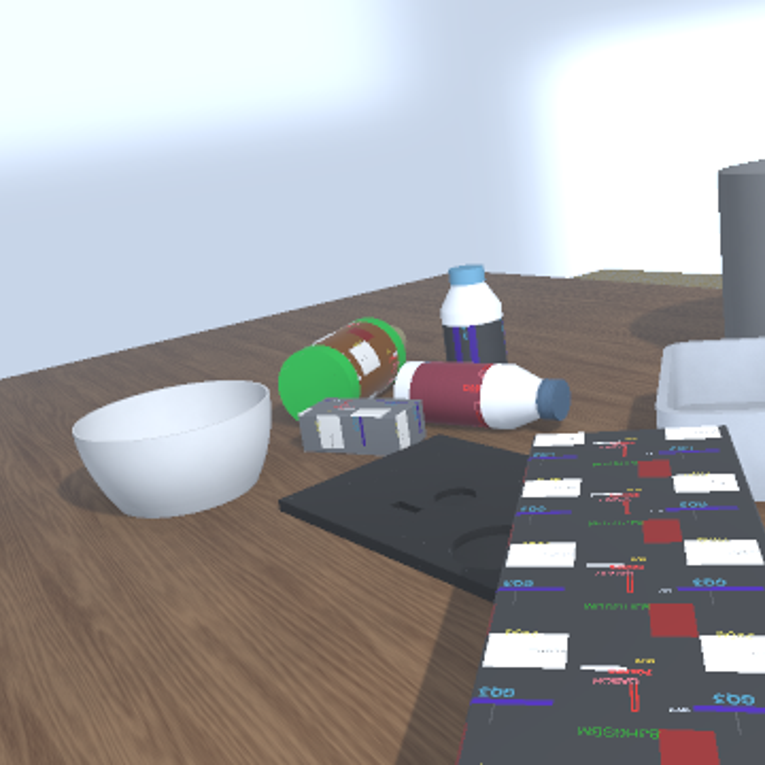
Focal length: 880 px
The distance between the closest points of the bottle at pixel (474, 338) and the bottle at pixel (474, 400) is 28 millimetres.
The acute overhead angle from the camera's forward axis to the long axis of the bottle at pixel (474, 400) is 52°.
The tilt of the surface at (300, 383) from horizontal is 90°.
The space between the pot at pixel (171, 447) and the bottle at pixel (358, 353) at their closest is 61 millimetres.
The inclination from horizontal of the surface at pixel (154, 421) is 77°.
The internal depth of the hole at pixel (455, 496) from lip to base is 4 millimetres.
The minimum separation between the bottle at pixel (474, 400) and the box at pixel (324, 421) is 11 millimetres.
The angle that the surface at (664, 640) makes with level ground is 0°.
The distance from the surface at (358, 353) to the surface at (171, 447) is 223 millimetres.
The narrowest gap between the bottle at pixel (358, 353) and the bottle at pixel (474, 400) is 37 millimetres.
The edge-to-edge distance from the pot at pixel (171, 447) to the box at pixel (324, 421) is 29 millimetres.
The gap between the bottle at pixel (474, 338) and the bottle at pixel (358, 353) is 48 millimetres.
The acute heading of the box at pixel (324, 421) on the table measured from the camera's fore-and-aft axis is 59°.
